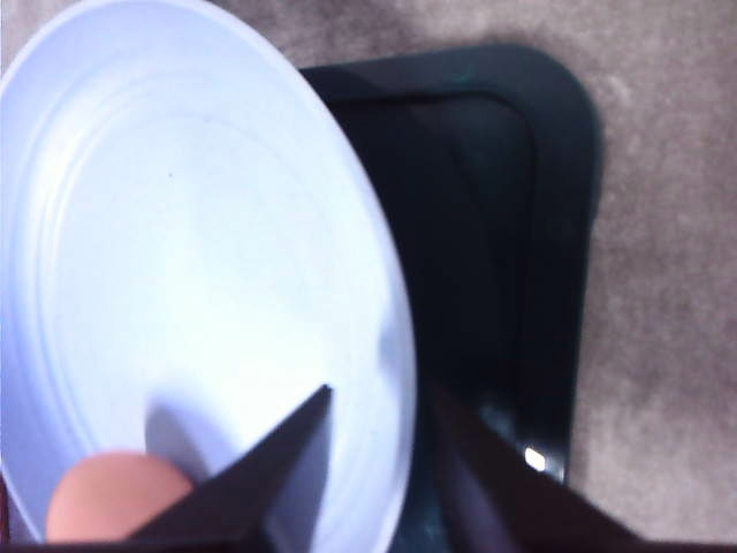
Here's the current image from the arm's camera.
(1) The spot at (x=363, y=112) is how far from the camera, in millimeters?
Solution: Around 134 mm.
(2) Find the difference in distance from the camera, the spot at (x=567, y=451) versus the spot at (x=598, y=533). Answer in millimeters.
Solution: About 49 mm further away.
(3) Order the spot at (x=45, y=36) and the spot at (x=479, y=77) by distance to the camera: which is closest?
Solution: I'd say the spot at (x=479, y=77).
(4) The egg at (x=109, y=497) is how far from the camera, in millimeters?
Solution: Approximately 155 mm.
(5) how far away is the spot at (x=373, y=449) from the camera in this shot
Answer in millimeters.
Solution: About 120 mm from the camera.
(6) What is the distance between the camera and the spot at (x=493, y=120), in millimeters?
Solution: About 117 mm.
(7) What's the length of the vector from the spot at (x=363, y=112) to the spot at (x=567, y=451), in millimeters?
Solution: approx 95 mm
